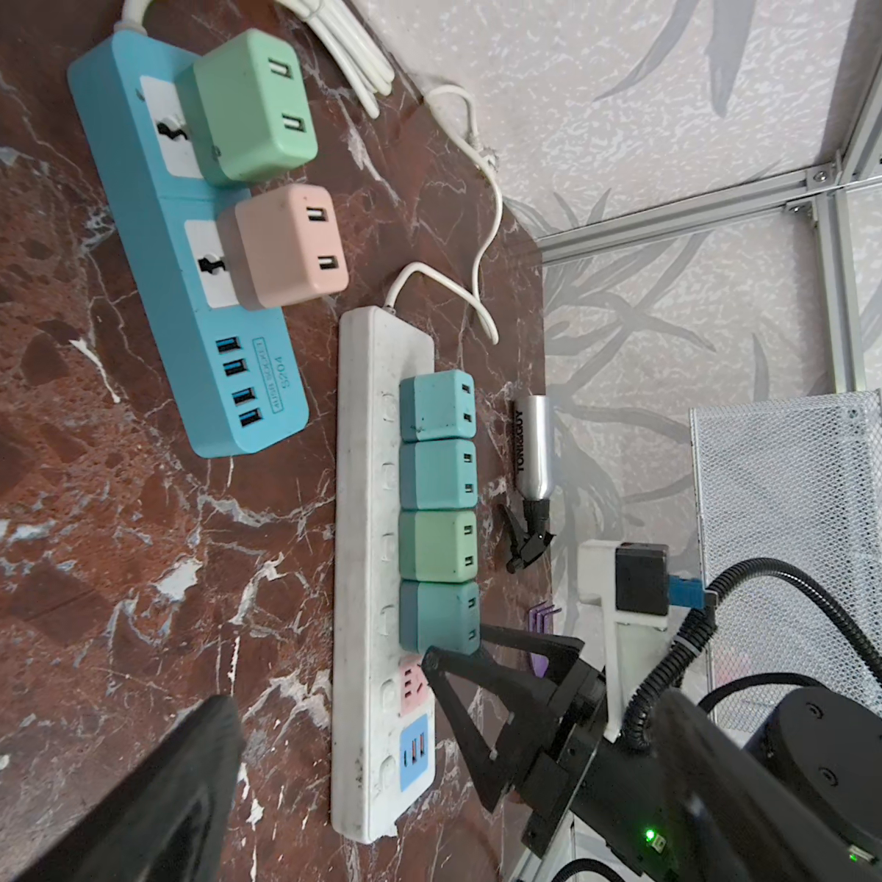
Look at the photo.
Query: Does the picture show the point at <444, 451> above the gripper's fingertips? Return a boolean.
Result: true
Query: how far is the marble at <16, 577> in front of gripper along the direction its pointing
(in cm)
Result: 7.5
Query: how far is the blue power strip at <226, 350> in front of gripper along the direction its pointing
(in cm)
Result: 15.2
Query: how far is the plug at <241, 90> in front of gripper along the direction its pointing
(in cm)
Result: 16.5
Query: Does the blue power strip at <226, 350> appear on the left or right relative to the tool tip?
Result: left
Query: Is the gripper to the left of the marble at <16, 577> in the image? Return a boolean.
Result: false
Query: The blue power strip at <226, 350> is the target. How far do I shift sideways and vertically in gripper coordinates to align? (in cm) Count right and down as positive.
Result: -9.5, -2.2
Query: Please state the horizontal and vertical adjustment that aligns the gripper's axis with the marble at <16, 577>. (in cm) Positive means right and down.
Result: -14.9, 3.1
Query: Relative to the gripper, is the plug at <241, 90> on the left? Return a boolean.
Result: true
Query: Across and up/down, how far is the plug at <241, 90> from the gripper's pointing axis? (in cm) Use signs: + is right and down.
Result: -7.6, -11.4
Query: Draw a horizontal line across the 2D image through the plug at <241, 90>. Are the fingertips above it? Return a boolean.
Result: false
